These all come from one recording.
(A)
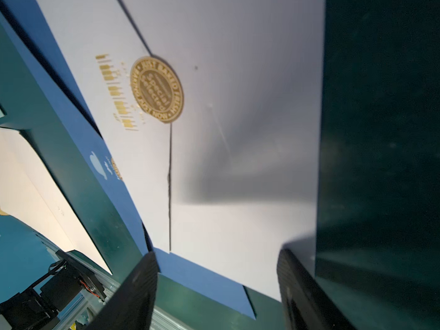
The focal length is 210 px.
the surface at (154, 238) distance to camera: 165 mm
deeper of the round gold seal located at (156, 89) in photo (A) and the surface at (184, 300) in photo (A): the surface at (184, 300) in photo (A)
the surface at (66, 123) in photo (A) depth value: 145 mm
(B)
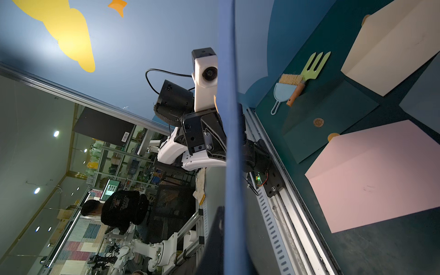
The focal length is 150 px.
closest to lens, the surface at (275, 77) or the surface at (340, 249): the surface at (340, 249)
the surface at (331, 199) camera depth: 350 mm
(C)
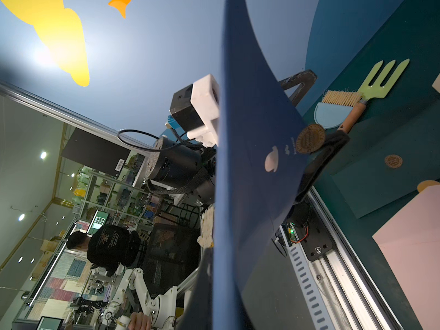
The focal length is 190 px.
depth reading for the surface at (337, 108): 525 mm
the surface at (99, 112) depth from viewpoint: 611 mm
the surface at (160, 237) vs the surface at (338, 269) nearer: the surface at (338, 269)
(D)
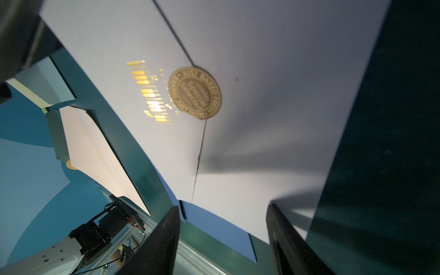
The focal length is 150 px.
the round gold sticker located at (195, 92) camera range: 82 mm
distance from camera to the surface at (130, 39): 80 mm
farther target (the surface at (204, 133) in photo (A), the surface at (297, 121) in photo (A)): the surface at (204, 133) in photo (A)
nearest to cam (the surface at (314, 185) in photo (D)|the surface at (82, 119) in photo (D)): the surface at (314, 185) in photo (D)
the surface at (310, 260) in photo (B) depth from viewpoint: 342 mm
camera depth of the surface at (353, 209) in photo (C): 412 mm
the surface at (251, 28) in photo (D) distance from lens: 55 mm
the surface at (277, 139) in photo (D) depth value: 71 mm
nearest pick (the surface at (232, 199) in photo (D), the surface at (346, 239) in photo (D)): the surface at (346, 239) in photo (D)
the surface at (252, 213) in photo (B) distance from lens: 525 mm
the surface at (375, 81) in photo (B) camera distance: 353 mm
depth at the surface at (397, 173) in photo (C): 372 mm
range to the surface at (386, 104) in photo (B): 323 mm
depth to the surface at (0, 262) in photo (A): 618 mm
